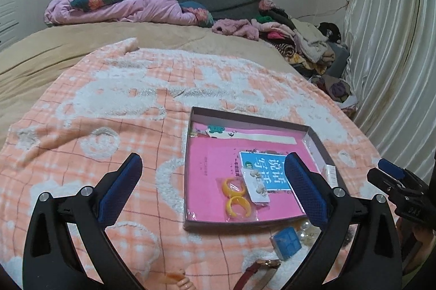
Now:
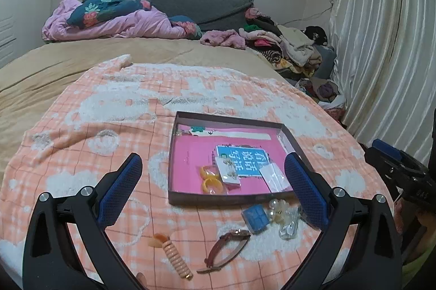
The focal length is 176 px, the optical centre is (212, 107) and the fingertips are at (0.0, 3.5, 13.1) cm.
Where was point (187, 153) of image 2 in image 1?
[205, 161]
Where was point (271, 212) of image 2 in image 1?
[302, 234]
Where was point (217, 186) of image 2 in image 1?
[244, 206]
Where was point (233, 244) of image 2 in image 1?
[259, 274]
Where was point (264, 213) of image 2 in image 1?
[296, 238]
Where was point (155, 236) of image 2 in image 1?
[168, 275]
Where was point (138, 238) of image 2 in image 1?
[145, 274]
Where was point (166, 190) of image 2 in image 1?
[181, 212]
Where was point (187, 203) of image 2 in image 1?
[207, 228]
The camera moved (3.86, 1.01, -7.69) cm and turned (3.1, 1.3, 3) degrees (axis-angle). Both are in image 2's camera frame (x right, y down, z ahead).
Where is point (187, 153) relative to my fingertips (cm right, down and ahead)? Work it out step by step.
Match in image 1: (205, 161)
Lens distortion: small
Corrected for the turn = (205, 161) rotated by (-3.1, -1.3, -3) degrees = (204, 172)
Disparity in y = 172 - 153 = 19 px
Pixels from centre = 172 - 107 = 65 px
Depth = (focal length · move down - pixels from centre · move ahead) / disparity = (176 · 1.01 - 65 · (-7.69)) / 19 = (177.76 - (-499.85)) / 19 = 677.61 / 19 = 35.7 cm
Right of the camera ≈ -5.2 cm
Down from the camera ≈ 9.7 cm
Offset = (right, down, depth) - fingertips = (-5.2, 9.7, 35.7) - (0.0, 3.5, 13.1) = (-5.2, 6.2, 22.6) cm
Is that point where the fingertips would close? no
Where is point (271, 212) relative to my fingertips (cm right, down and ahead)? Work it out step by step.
Match in image 1: (302, 234)
Lens distortion: too large to triangulate
Depth by eye ≈ 24.9 cm
Right of the camera ≈ 10.3 cm
Down from the camera ≈ 18.1 cm
Offset = (right, down, depth) - fingertips = (10.3, 18.1, 24.9) - (0.0, 3.5, 13.1) = (10.3, 14.6, 11.8) cm
Is that point where the fingertips would close? no
